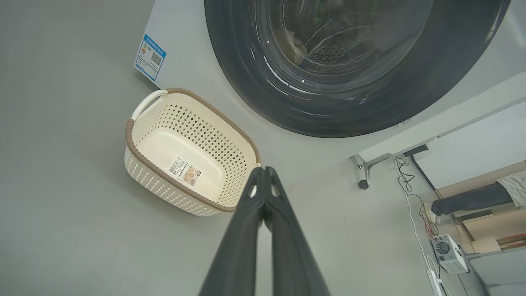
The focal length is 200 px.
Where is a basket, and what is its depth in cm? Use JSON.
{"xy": [192, 155], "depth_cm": 55.2}
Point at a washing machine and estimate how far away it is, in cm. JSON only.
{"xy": [326, 73], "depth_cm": 42.7}
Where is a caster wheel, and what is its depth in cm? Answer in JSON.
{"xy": [362, 184], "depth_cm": 121.5}
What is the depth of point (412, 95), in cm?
36.0
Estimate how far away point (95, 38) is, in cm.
53.0
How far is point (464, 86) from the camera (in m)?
0.347
